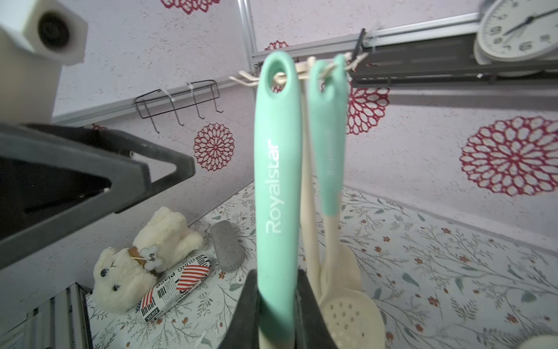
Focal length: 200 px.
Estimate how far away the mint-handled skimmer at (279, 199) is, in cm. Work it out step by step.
Actual size ~ 1.6 cm
Edge pixels: (255, 199), (300, 200)
Apparent size = sqrt((300 - 255)**2 + (200 - 199)**2) = 45 px
Distance = focal length * actual size / apparent size = 200 * 1.6 / 45 = 7.1 cm
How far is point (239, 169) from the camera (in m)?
0.852
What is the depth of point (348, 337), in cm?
23.4
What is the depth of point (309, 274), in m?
0.239
